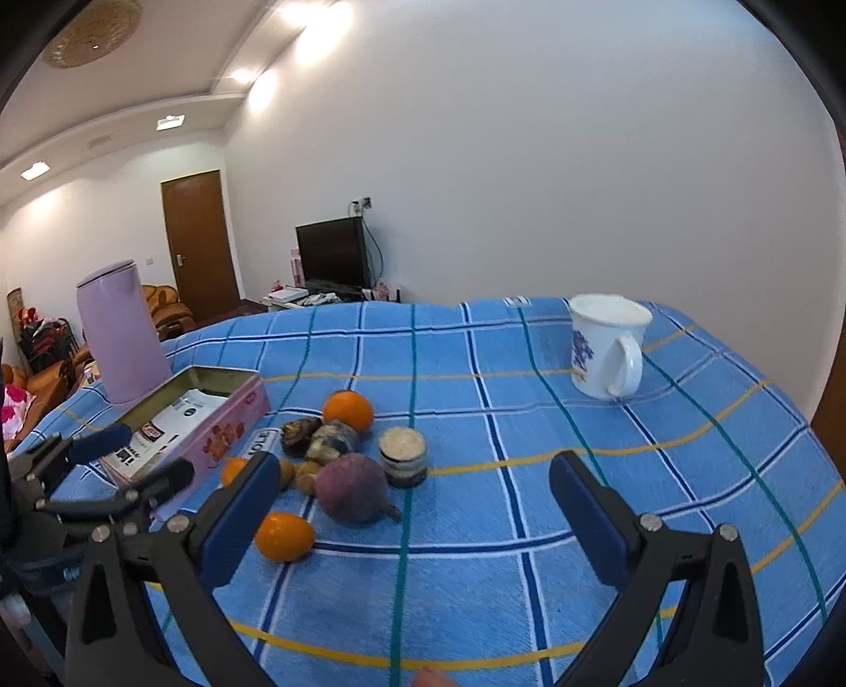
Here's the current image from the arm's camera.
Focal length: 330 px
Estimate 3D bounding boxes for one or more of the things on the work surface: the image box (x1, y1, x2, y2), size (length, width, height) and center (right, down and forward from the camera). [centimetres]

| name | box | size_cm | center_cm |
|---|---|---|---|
| purple round vegetable | [313, 453, 402, 525] | [4.9, 3.0, 4.3] | [-4.4, 10.4, 19.6] |

